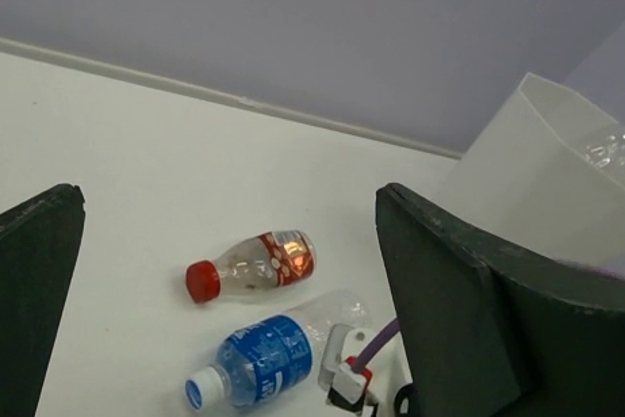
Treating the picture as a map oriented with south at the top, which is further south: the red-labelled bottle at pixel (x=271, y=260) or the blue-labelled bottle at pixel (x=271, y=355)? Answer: the red-labelled bottle
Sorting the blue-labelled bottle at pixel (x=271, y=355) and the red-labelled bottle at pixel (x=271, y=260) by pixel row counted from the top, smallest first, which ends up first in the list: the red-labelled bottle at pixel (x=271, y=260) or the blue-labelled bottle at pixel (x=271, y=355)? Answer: the red-labelled bottle
